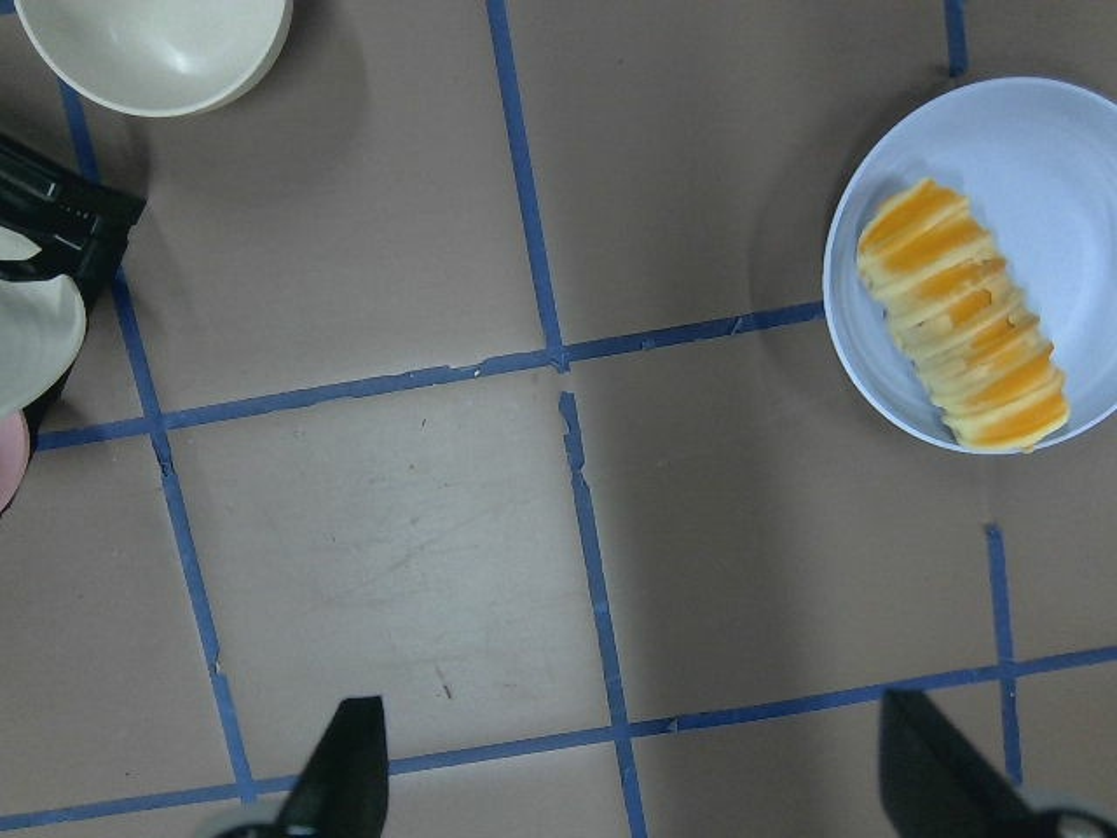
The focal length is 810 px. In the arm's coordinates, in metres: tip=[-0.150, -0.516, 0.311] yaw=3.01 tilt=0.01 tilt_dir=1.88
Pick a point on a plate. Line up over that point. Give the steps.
Plate: pixel (1074, 164)
Spot straight below the gripper: (586, 454)
Gap right in the image: about 0.273 m
Gap up in the image: about 0.158 m
Image right, in the arm's axes = (cos(yaw), sin(yaw)) = (cos(3.01), sin(3.01)) = (-0.991, 0.131)
Image up, in the arm's axes = (-sin(yaw), cos(yaw)) = (-0.131, -0.991)
Move = gap right * image right + gap up * image up = 0.273 * (-0.991, 0.131) + 0.158 * (-0.131, -0.991) = (-0.291, -0.121) m
Target = tip + move = (-0.150, -0.516) + (-0.291, -0.121) = (-0.441, -0.637) m
Distance to move = sqrt((-0.291)^2 + (-0.121)^2) = 0.315 m
Already lined up (within 0.02 m)? 0.315 >= 0.02, so no
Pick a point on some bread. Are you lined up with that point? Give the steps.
Bread: pixel (962, 315)
Spot straight below the gripper: (586, 454)
Gap right in the image: about 0.194 m
Gap up in the image: about 0.077 m
Image right, in the arm's axes = (cos(yaw), sin(yaw)) = (cos(3.01), sin(3.01)) = (-0.991, 0.131)
Image up, in the arm's axes = (-sin(yaw), cos(yaw)) = (-0.131, -0.991)
Move = gap right * image right + gap up * image up = 0.194 * (-0.991, 0.131) + 0.077 * (-0.131, -0.991) = (-0.202, -0.051) m
Target = tip + move = (-0.150, -0.516) + (-0.202, -0.051) = (-0.352, -0.567) m
Distance to move = sqrt((-0.202)^2 + (-0.051)^2) = 0.208 m
Lined up (within 0.02 m)? 0.208 >= 0.02, so no
